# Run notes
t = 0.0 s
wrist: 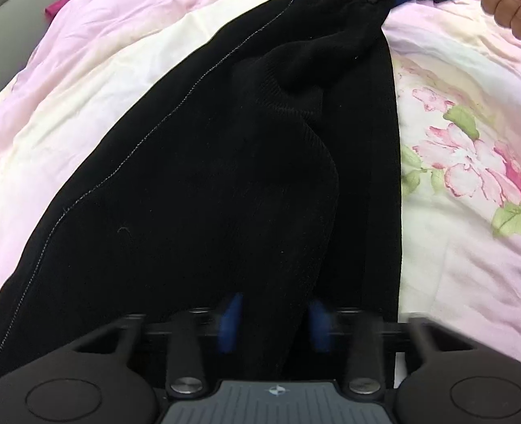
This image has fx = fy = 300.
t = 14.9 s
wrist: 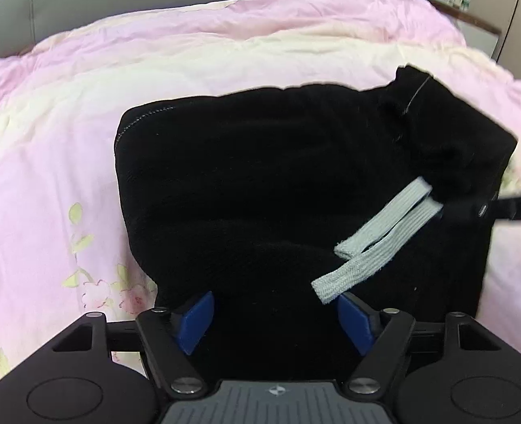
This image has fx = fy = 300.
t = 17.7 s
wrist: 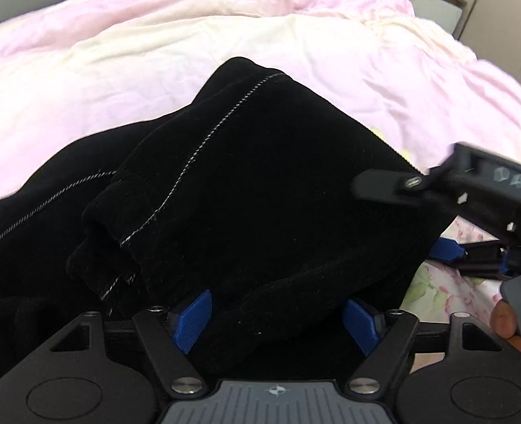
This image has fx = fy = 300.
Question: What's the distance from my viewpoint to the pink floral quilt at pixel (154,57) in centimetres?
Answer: 33.3 cm

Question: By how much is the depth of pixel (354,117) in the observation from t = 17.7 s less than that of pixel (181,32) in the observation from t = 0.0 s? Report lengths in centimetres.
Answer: 13.2 cm

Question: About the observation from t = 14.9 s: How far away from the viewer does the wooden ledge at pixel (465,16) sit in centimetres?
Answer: 105.8 cm

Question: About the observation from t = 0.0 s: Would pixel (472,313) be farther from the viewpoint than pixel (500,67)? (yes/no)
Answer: No

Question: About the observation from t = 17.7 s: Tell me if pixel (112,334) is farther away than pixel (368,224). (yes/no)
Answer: No

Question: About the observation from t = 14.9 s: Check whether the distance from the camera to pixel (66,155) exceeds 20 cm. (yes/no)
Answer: Yes

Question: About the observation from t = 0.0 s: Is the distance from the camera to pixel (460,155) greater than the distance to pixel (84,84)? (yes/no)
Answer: No

